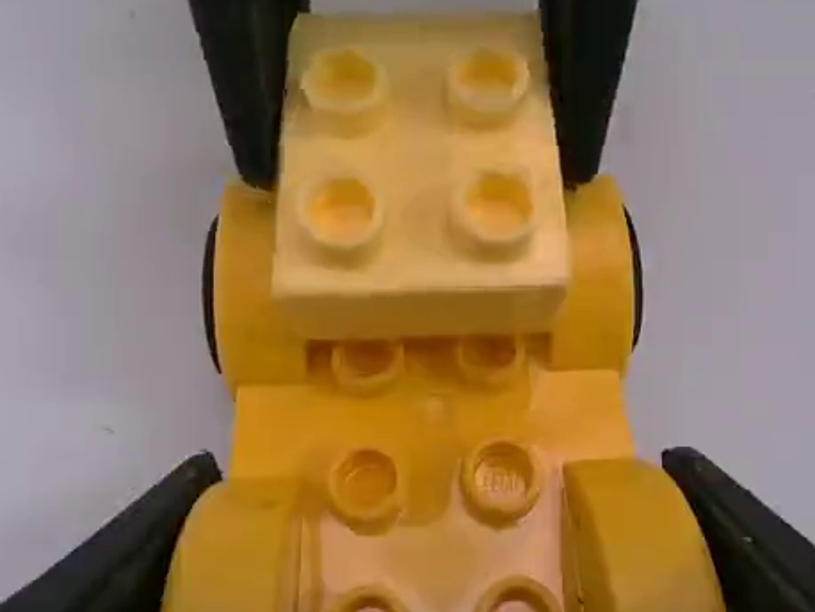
How far back from the lens is the yellow block at (x=420, y=209)? No need to be exact. -> Approximately 3 inches.
Which direction, up or down in its own view, must the hand go to point right at the yellow block at (x=420, y=209)? -> I'd say up.
